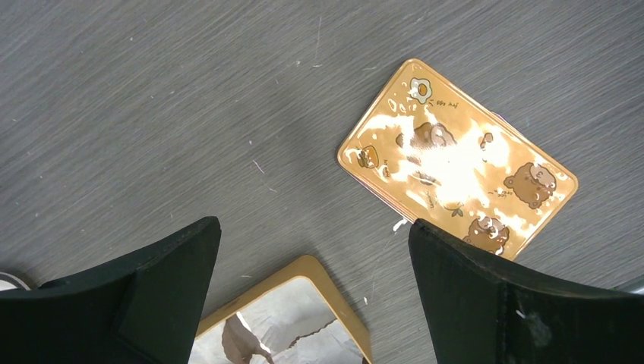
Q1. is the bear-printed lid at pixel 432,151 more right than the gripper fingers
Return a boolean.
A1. True

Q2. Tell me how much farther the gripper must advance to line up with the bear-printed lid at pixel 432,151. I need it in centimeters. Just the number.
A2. 12.9

